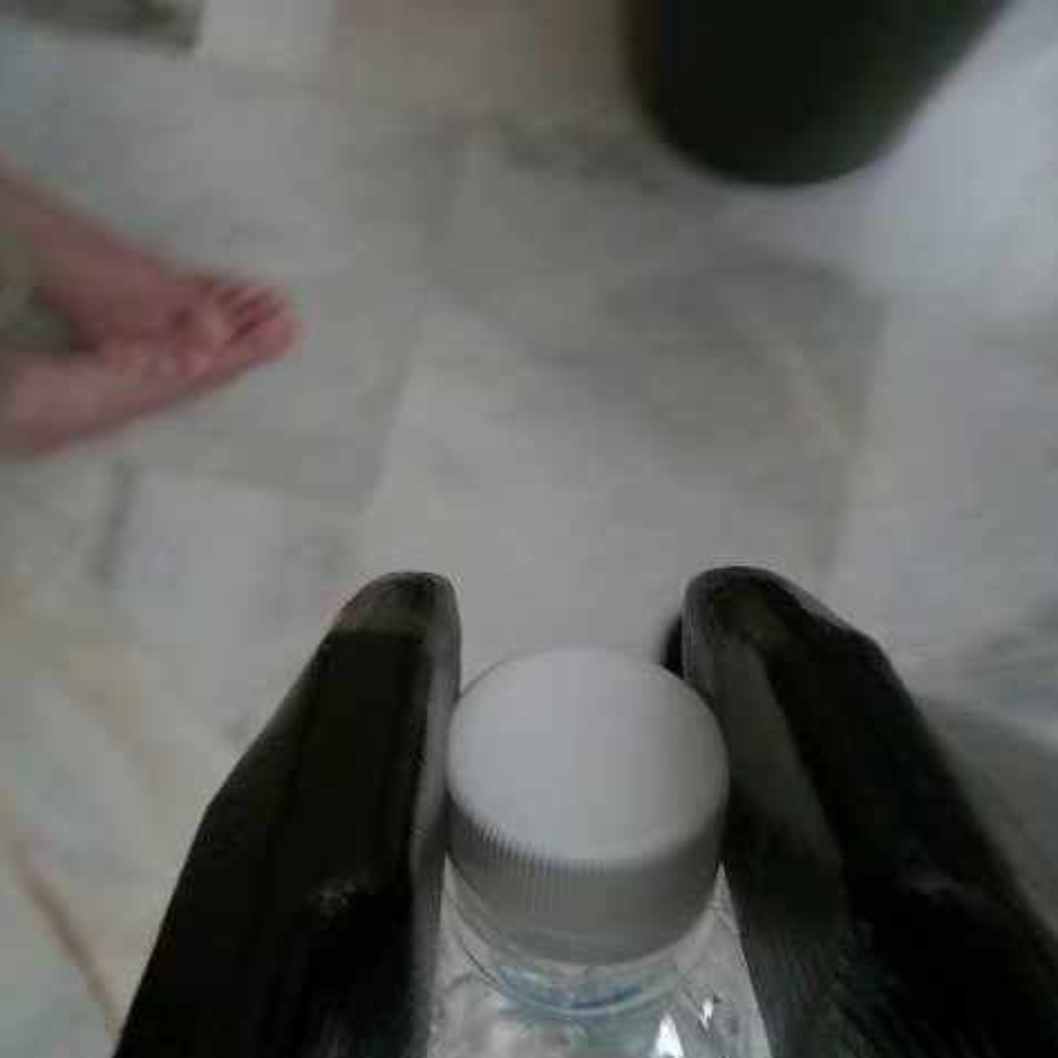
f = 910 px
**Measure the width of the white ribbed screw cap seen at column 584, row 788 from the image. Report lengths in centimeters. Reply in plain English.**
The white ribbed screw cap seen at column 584, row 788 has a width of 2.4 cm.

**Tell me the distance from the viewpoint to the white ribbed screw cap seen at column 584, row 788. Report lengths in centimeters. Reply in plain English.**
In this image, the depth of the white ribbed screw cap seen at column 584, row 788 is roughly 7.9 cm.

